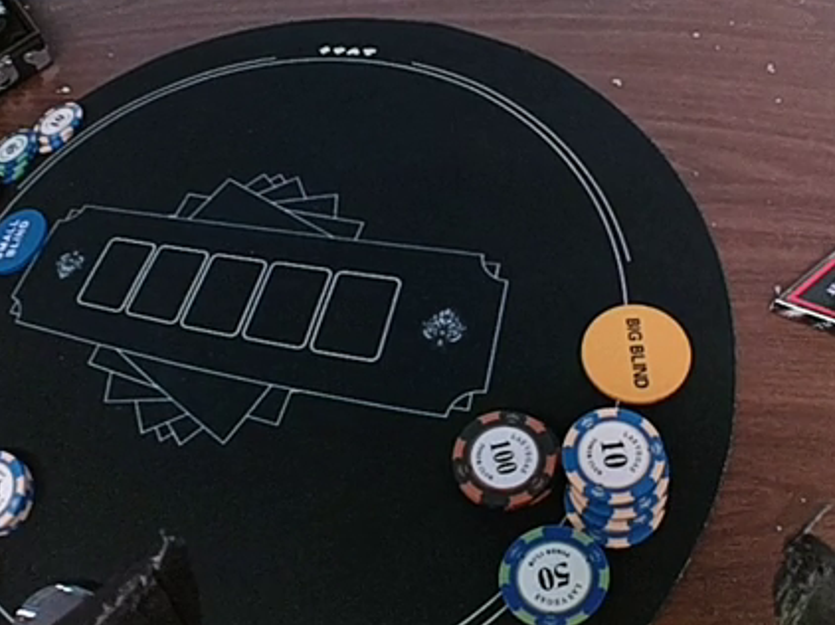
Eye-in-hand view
Question: Sideways adjustment for the orange big-blind disc?
A. left: 6.7 centimeters B. right: 6.7 centimeters
Answer: B

